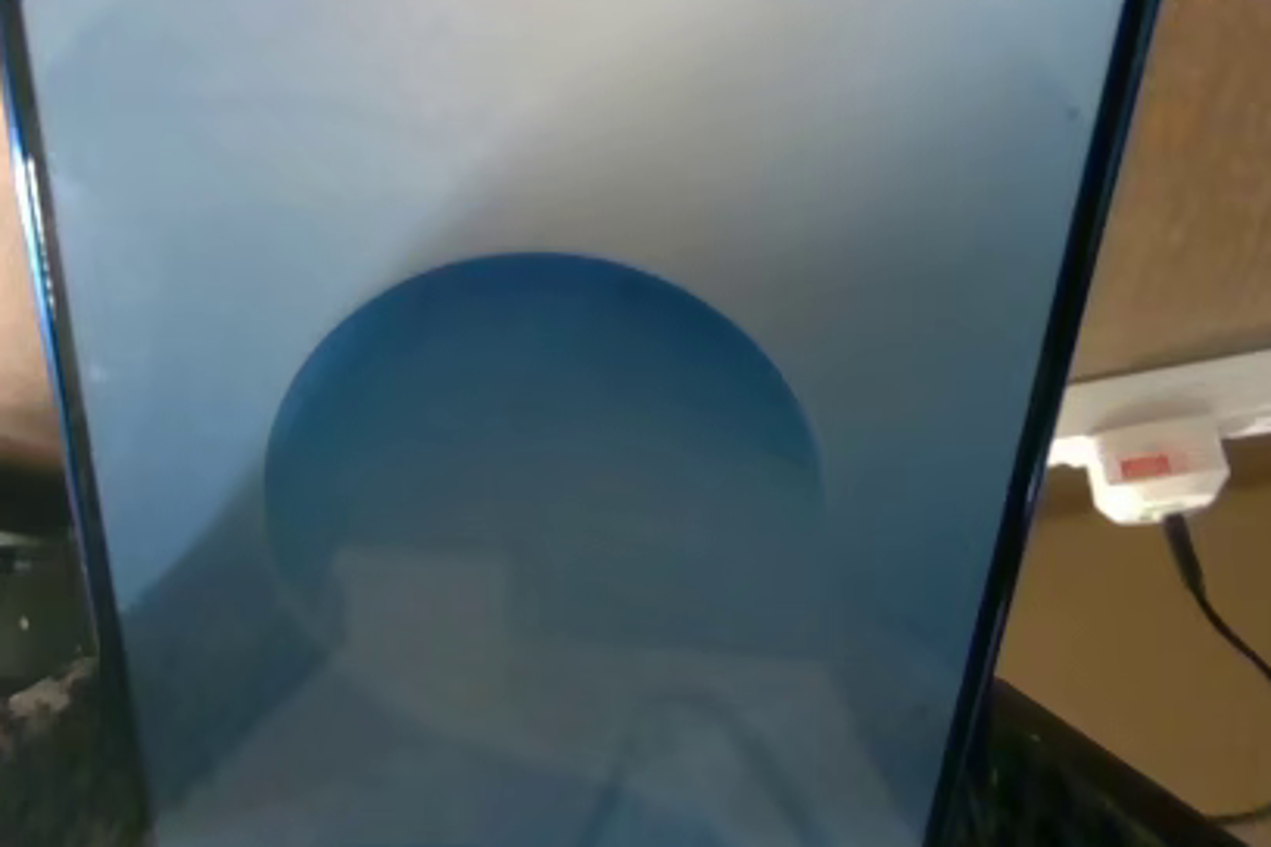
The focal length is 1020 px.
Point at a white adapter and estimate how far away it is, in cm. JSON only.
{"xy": [1151, 421], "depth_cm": 42.6}
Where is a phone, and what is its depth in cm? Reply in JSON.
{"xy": [568, 129], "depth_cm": 6.8}
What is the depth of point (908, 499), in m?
0.077
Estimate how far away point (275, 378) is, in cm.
7.5
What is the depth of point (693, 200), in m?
0.069
